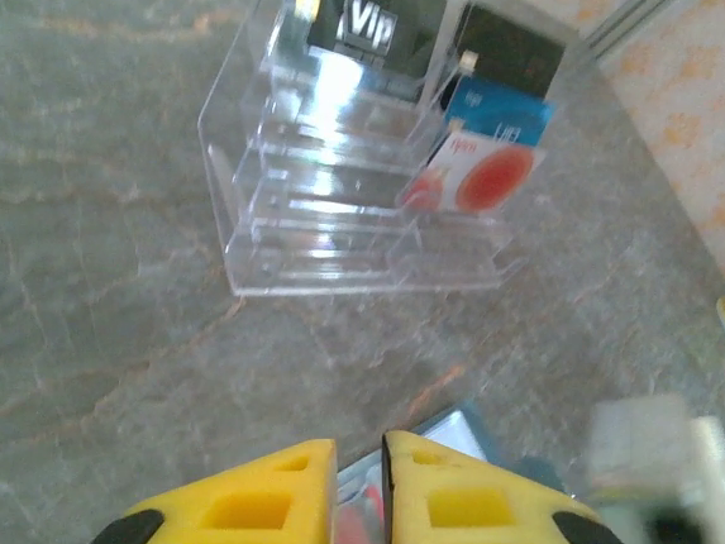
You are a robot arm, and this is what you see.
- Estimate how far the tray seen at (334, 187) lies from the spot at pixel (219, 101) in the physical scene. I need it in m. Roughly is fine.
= 0.09
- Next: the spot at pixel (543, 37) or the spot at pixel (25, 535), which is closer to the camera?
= spot at pixel (25, 535)
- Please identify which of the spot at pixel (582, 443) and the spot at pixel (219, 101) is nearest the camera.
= spot at pixel (219, 101)
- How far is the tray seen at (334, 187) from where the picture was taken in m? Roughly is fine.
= 0.26
